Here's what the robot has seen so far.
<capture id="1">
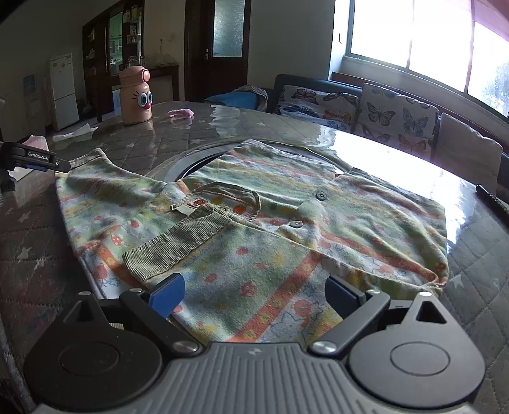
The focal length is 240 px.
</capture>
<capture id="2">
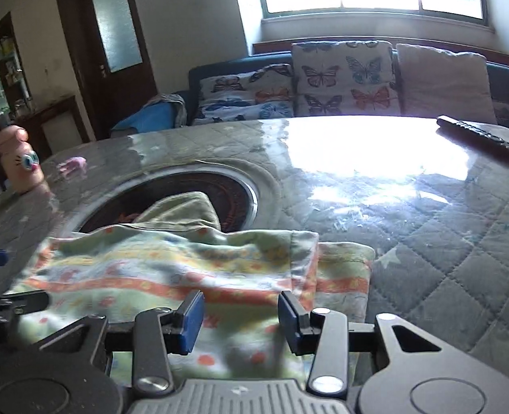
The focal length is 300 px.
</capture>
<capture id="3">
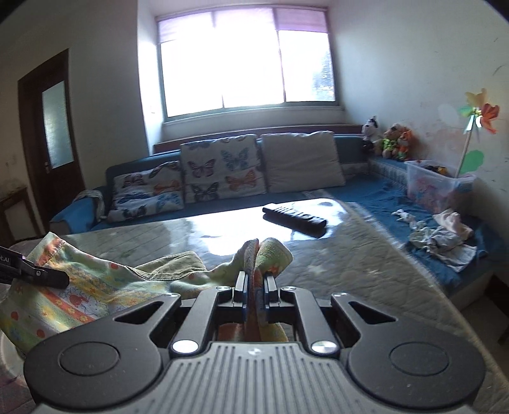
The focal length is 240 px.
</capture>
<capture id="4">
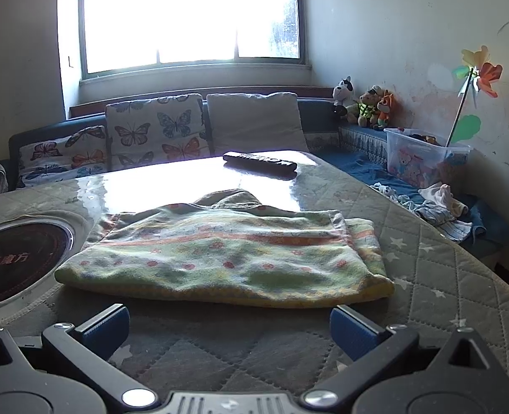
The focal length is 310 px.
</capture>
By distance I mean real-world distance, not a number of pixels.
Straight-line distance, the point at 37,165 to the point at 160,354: 1.854 m.
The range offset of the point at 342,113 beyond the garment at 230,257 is 1.796 m.
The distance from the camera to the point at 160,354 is 0.202 m.
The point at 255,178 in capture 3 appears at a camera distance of 1.746 m.
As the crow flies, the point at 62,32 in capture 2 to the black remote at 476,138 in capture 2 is 3.082 m.
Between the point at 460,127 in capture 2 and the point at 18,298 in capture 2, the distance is 0.624 m.
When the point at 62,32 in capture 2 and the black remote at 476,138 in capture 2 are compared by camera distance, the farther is the point at 62,32 in capture 2.
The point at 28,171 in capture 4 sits 1.495 m from the camera.
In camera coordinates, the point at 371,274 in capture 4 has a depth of 0.249 m.
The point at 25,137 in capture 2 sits 0.492 m from the camera.
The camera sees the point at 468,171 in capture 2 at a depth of 0.309 m.
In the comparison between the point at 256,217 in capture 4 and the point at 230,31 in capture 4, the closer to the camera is the point at 256,217 in capture 4.
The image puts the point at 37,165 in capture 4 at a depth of 1.531 m.
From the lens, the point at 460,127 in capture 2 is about 0.405 m away.
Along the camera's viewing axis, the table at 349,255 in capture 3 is 0.374 m out.
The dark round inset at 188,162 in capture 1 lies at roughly 0.341 m from the camera.
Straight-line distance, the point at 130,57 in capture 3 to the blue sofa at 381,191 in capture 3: 2.323 m.
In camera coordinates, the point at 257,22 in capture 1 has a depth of 1.597 m.
